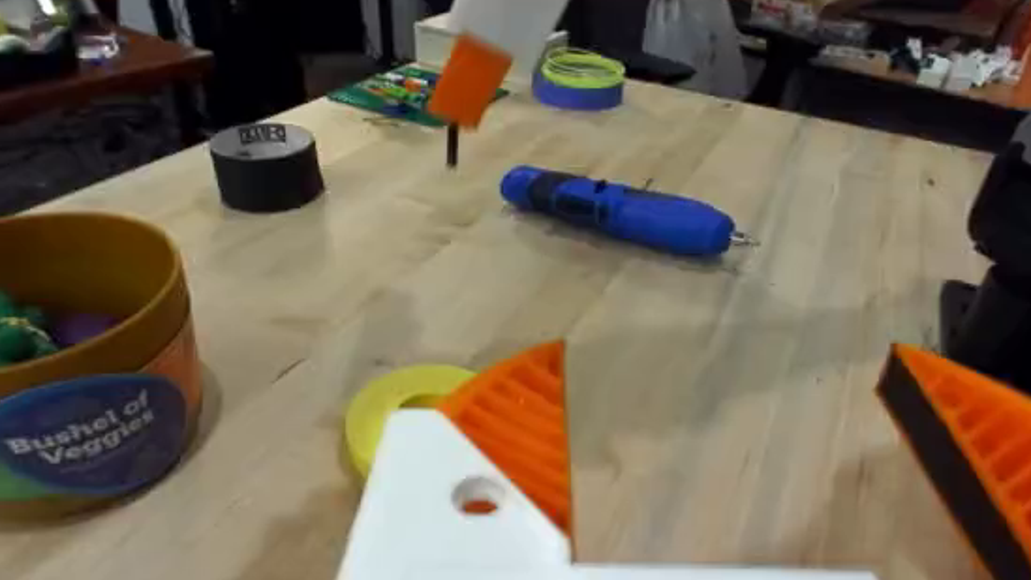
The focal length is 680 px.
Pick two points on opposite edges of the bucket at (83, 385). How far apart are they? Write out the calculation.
Actual span ≈ 15.3 cm
Opposite edges: (85, 214), (85, 509)
Apparent span = 509 - 214 = 295 px
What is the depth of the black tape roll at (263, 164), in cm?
54.4
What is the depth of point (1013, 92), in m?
1.62
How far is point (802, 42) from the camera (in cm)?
174.4
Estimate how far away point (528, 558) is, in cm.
11.6
